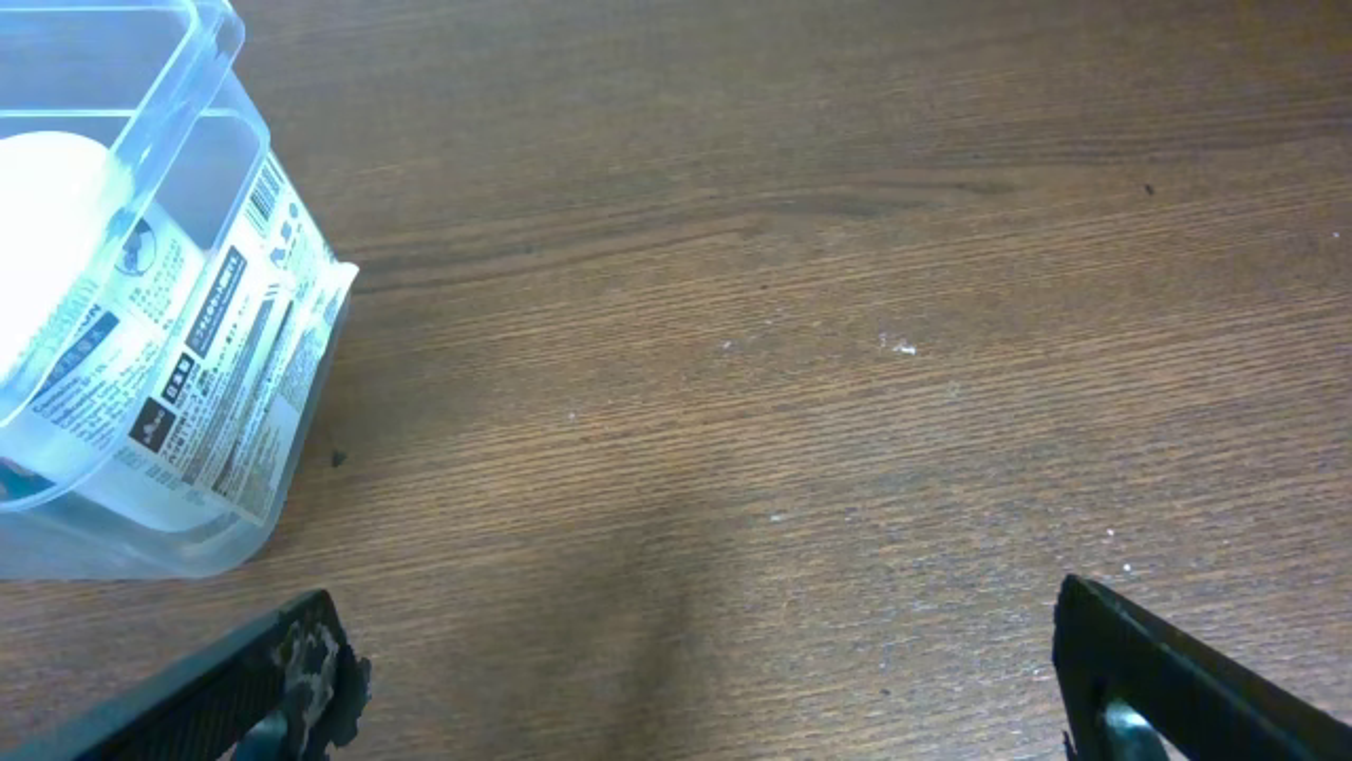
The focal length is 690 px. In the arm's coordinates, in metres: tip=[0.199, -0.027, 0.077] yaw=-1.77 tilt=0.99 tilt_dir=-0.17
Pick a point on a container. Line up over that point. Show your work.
Container: pixel (176, 282)
Spot straight below the gripper: (685, 710)
Error right in the picture ≈ -0.114 m
Error up in the picture ≈ 0.080 m
Picture right, in the arm's axes = (cos(yaw), sin(yaw)) = (cos(-1.77), sin(-1.77)) = (-0.198, -0.980)
Picture up, in the arm's axes = (-sin(yaw), cos(yaw)) = (0.980, -0.198)
Move = error right × picture right + error up × picture up = -0.114 × (-0.198, -0.980) + 0.080 × (0.980, -0.198) = (0.101, 0.096) m
Goal = tip + move = (0.199, -0.027) + (0.101, 0.096) = (0.300, 0.069) m
Length of the move = √(0.101² + 0.096²) = 0.139 m
Lined up to begin with (within 0.02 m)? 0.139 ≥ 0.02, so no
